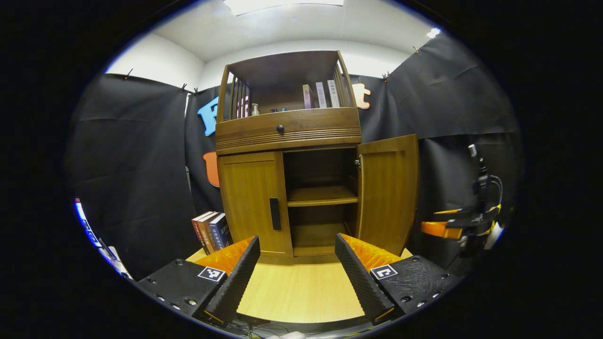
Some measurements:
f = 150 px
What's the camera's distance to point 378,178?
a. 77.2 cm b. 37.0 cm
b
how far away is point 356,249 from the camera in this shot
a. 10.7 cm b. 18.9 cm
a
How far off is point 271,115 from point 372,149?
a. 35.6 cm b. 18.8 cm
a
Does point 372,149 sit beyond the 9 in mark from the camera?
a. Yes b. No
a
